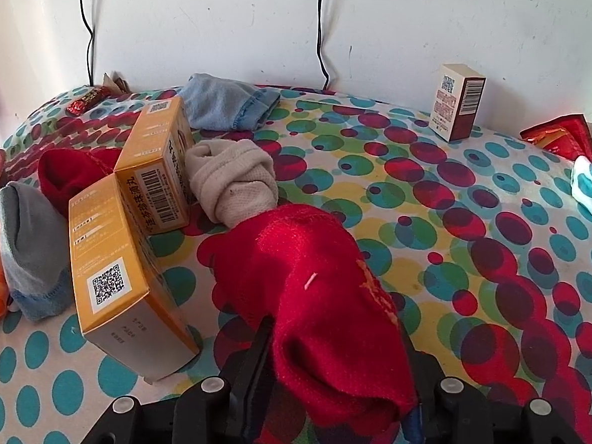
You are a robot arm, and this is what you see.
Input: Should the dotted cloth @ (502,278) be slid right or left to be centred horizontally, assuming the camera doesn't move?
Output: left
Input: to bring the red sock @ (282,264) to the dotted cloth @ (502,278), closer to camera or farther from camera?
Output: farther
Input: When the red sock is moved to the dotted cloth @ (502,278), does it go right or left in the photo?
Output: right
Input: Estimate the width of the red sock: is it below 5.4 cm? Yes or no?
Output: yes
